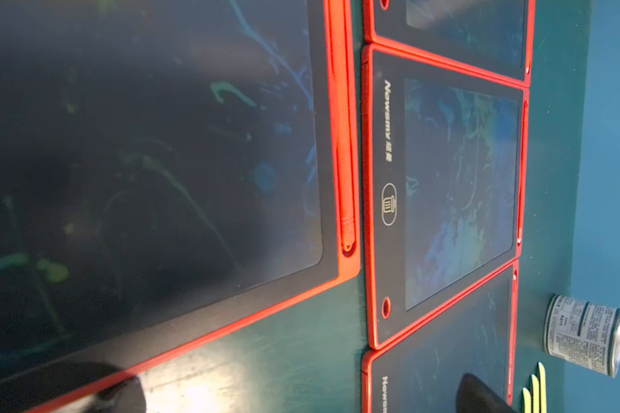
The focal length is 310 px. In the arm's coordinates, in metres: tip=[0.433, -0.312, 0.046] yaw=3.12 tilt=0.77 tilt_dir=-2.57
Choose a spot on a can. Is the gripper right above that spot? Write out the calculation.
Can: at (584, 326)
Spot straight below the gripper: (251, 339)
Error right in the image ≈ 0.409 m
Error up in the image ≈ -0.101 m, ignoring height (the point only appears above the landing spot because of the viewpoint)
Image right, in the arm's axes = (cos(yaw), sin(yaw)) = (cos(3.12), sin(3.12)) = (-1.000, 0.022)
Image up, in the arm's axes = (-sin(yaw), cos(yaw)) = (-0.022, -1.000)
Move = error right × image right + error up × image up = 0.409 × (-1.000, 0.022) + (-0.101) × (-0.022, -1.000) = (-0.407, 0.110) m
New position = tip + move = (0.433, -0.312) + (-0.407, 0.110) = (0.026, -0.202) m
Length of the move = √((-0.407)² + 0.110²) = 0.422 m
Lined up (within 0.02 m)? 0.422 ≥ 0.02, so no
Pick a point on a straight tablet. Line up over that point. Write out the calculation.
Straight tablet: at (108, 182)
Spot straight below the gripper: (251, 339)
Error right in the image ≈ -0.044 m
Error up in the image ≈ 0.056 m
Image right, in the arm's axes = (cos(yaw), sin(yaw)) = (cos(3.12), sin(3.12)) = (-1.000, 0.022)
Image up, in the arm's axes = (-sin(yaw), cos(yaw)) = (-0.022, -1.000)
Move = error right × image right + error up × image up = -0.044 × (-1.000, 0.022) + 0.056 × (-0.022, -1.000) = (0.043, -0.057) m
New position = tip + move = (0.433, -0.312) + (0.043, -0.057) = (0.476, -0.369) m
Length of the move = √(0.043² + (-0.057)²) = 0.071 m
Lined up before the move (within 0.02 m)? 0.071 ≥ 0.02, so no
